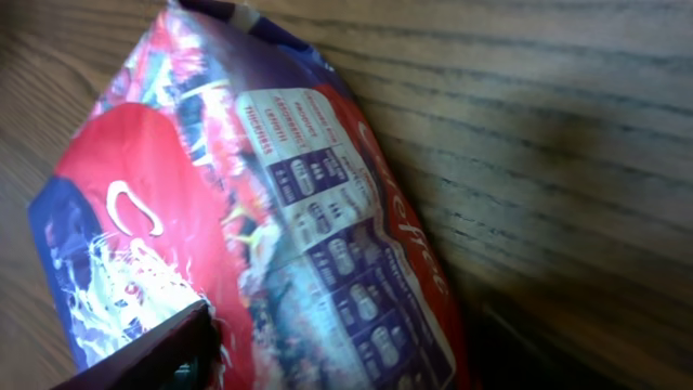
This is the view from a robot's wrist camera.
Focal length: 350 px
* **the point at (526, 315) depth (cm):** 9.7
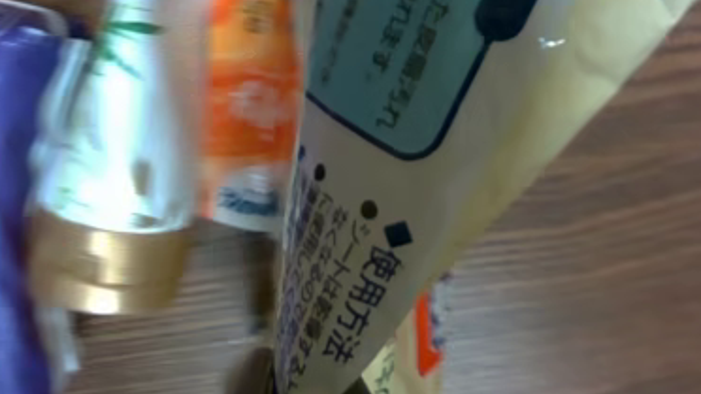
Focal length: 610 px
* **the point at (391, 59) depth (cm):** 7.2
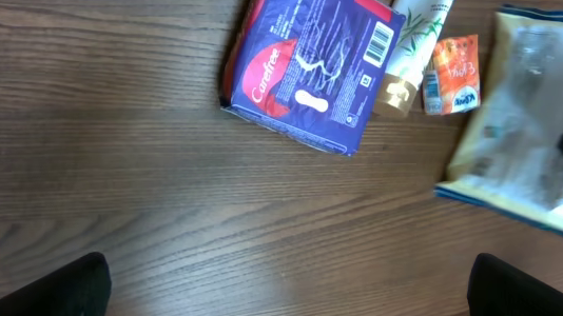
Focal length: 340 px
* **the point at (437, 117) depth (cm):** 38.0
